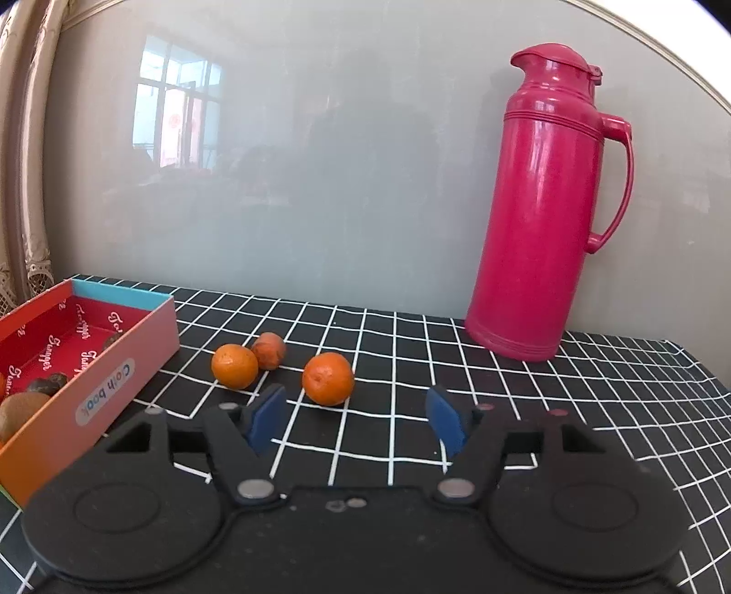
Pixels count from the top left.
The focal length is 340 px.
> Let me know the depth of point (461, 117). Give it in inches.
I'd say 15in.
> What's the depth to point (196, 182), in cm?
44cm from the camera.
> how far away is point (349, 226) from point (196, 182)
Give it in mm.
Somewhere around 239mm.
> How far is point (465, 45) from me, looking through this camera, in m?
Its depth is about 0.34m.
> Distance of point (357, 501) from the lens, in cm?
Depth: 5cm.
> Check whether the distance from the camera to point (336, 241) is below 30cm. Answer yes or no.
No
